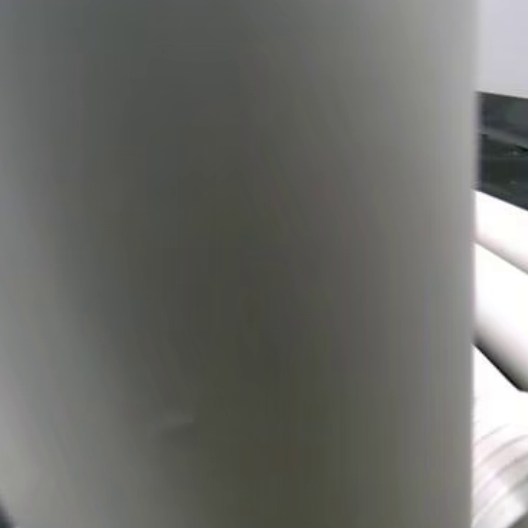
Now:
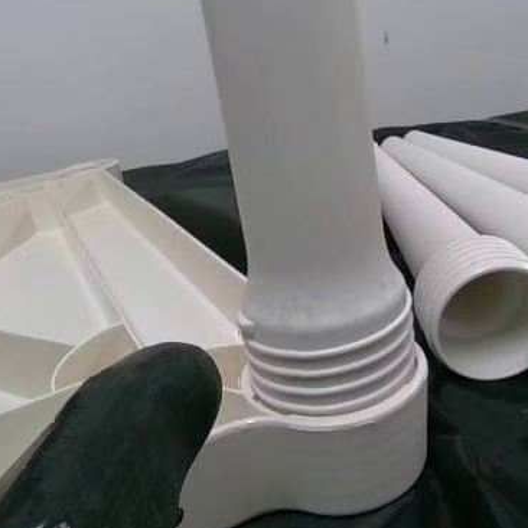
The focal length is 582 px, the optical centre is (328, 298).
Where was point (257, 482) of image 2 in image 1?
out of view
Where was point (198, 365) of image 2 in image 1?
on the gripper
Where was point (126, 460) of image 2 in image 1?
on the gripper
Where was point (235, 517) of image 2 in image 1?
out of view
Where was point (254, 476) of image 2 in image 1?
out of view
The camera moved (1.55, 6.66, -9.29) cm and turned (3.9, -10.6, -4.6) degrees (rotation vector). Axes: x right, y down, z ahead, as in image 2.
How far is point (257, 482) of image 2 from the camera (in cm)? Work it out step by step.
Match in image 1: out of view, so can't triangulate
Estimated depth ≈ 17.0 cm
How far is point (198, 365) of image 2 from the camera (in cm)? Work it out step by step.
Match in image 1: it moves with the camera, so can't triangulate
Estimated depth ≈ 9.3 cm
